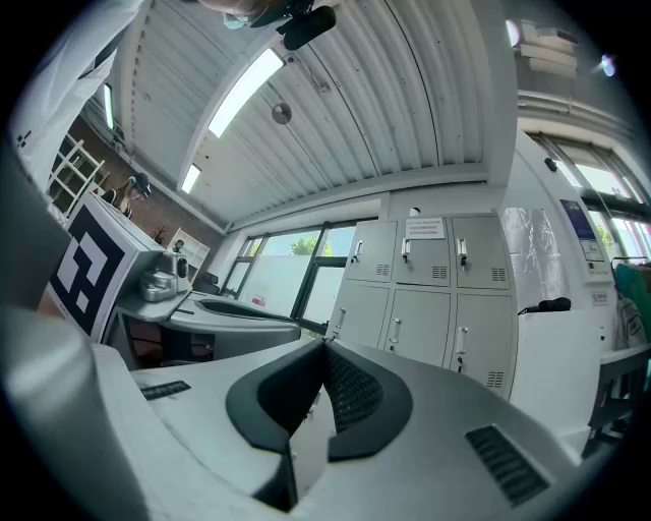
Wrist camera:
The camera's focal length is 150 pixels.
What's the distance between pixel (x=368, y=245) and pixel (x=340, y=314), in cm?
45.0 centimeters
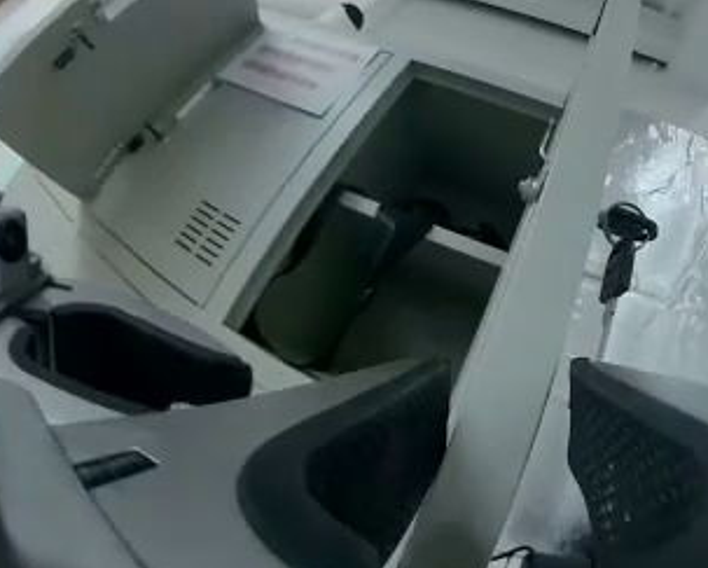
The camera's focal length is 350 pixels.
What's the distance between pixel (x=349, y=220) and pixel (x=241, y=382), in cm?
30.4 centimeters
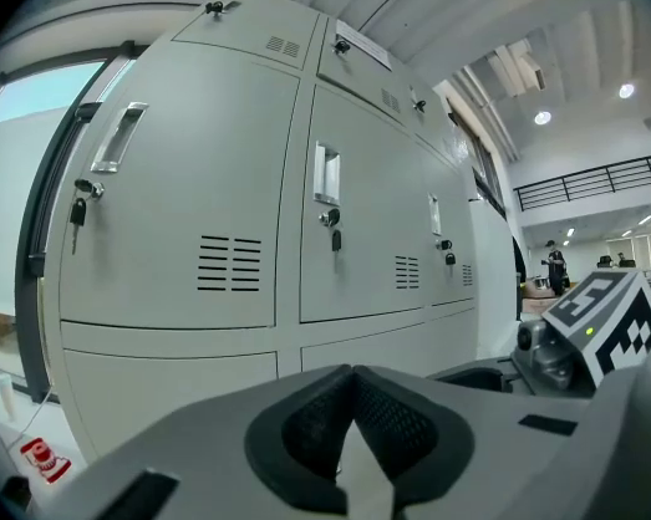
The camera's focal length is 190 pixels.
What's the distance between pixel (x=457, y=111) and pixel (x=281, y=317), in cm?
522.1 centimeters
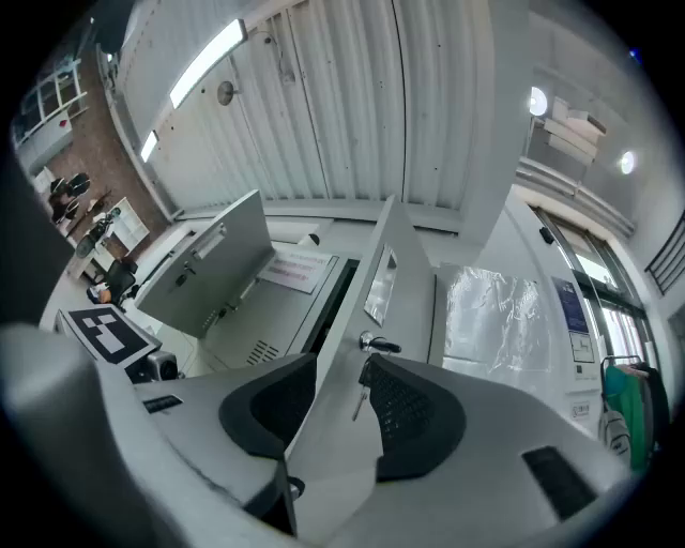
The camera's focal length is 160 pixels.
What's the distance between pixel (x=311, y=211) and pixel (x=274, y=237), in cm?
59.3 centimeters
